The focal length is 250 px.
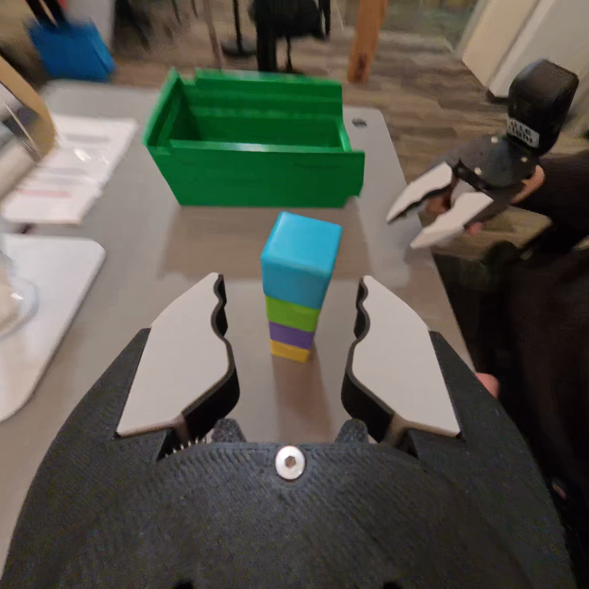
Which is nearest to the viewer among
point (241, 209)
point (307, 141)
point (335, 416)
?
point (335, 416)

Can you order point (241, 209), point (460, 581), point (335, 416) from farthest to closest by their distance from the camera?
point (241, 209) → point (335, 416) → point (460, 581)

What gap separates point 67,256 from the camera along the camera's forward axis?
328 millimetres

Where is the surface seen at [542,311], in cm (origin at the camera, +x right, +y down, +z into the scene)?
(30.3, 2.1, 30.2)

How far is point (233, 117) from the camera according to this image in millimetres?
453

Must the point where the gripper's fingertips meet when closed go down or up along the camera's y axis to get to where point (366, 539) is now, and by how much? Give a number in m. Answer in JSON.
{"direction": "down", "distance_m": 0.050}

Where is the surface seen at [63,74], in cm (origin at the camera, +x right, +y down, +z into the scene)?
(-186.1, -177.7, 199.3)

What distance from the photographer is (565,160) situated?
32.4 cm

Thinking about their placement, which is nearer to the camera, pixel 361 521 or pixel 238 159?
pixel 361 521

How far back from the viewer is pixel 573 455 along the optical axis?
0.816 ft

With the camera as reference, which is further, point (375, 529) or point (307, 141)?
point (307, 141)

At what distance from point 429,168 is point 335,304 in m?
0.21

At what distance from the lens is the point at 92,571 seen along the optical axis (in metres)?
0.04

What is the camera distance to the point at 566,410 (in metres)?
0.26

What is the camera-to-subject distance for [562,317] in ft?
0.94

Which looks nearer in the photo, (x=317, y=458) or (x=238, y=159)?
(x=317, y=458)

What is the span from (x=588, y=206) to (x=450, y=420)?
47.4 cm

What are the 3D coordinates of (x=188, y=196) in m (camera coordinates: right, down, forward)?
(-0.161, -0.149, 0.374)

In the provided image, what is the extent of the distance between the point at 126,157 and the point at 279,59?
3059 mm

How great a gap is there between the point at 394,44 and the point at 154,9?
3003 millimetres

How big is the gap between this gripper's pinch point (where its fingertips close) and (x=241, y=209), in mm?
296

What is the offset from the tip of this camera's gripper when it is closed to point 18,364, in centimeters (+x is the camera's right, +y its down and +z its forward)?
(-28.4, 8.2, 11.1)

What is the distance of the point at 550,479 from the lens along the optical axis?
10.29 inches

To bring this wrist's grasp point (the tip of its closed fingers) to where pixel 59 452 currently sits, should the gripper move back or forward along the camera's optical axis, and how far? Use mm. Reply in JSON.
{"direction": "back", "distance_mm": 89}

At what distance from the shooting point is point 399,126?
2.02 m

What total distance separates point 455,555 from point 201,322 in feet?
0.28

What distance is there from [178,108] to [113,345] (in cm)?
38.2
